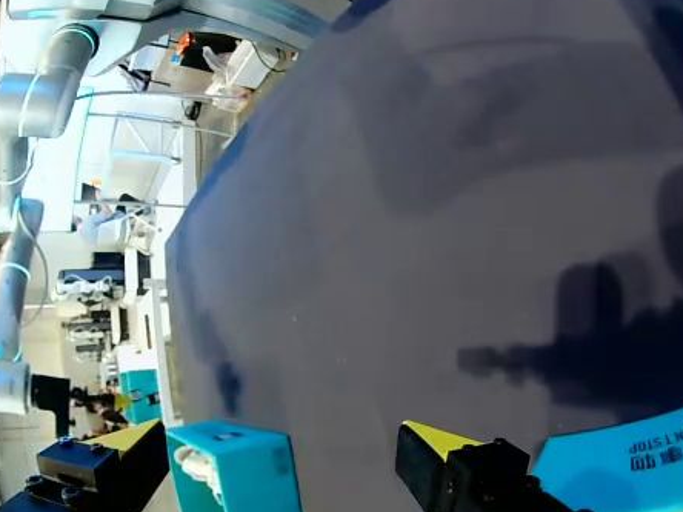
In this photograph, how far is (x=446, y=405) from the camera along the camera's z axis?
30.2cm

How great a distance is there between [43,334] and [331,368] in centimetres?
586.2

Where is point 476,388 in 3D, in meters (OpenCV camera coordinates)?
(0.138, 0.122, 0.283)

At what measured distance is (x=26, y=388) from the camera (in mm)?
315

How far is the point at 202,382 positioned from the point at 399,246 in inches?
27.02

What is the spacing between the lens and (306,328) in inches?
18.62

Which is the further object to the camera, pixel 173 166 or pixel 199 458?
pixel 173 166

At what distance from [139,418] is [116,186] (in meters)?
3.253

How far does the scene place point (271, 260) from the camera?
55.5 cm

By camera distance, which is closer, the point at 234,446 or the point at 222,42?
the point at 234,446

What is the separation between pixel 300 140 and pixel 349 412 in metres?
0.424

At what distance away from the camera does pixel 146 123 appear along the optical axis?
283.5cm

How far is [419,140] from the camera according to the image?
35.5 cm

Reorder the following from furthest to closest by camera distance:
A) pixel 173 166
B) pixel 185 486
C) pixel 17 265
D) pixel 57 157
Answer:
1. pixel 173 166
2. pixel 57 157
3. pixel 185 486
4. pixel 17 265

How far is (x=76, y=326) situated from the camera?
3.972m

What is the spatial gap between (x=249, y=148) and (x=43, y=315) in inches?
222.80

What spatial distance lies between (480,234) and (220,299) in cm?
58.7

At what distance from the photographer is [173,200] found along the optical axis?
2.992 m

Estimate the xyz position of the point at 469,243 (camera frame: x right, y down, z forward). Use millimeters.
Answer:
(128, -15, 307)

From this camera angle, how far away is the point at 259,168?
60.9 cm

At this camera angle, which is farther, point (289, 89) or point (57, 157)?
point (57, 157)

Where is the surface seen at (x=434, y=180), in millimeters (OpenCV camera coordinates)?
(103, -83, 340)

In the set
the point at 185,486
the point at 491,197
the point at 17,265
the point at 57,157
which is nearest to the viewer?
the point at 491,197
